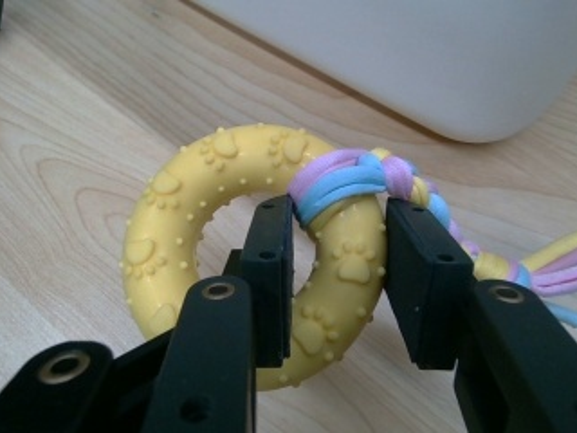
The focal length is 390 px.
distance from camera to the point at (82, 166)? 7.7 inches
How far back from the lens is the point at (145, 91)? 8.4 inches
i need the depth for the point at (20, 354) 6.2 inches
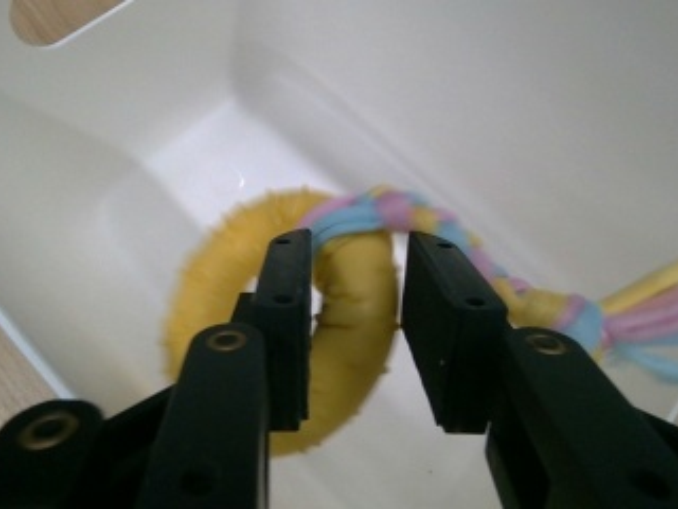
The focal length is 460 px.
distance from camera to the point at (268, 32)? 9.9 inches
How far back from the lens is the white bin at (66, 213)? 8.7 inches
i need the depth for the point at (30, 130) 7.2 inches
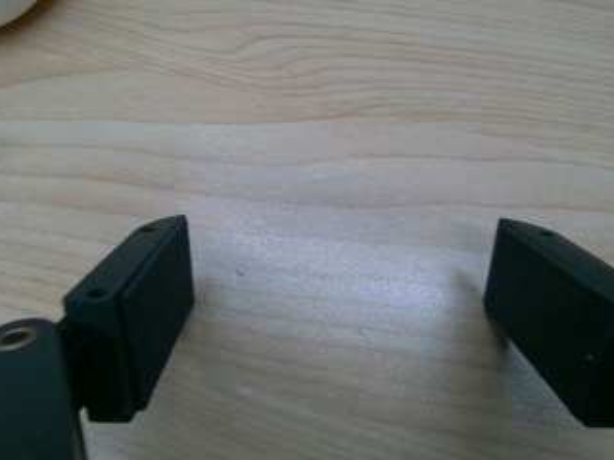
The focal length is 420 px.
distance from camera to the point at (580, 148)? 4.9 inches
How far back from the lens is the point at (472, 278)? 4.2 inches
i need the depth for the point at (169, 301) 3.1 inches
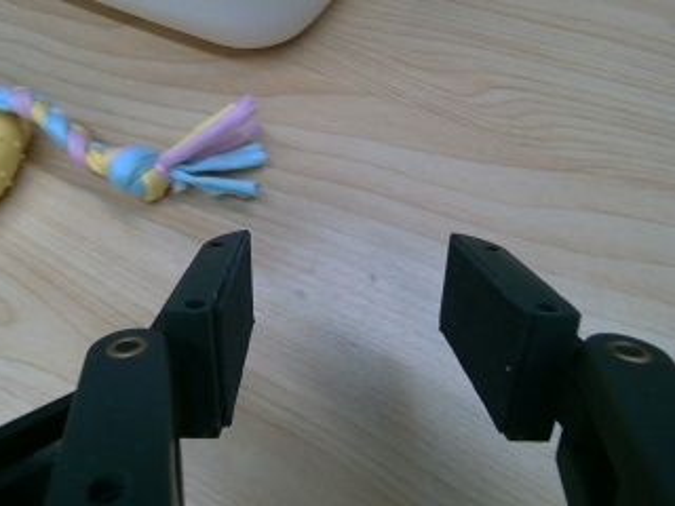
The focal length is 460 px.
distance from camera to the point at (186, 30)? 7.1 inches
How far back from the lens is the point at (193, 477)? 4.6 inches
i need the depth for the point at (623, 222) 6.2 inches
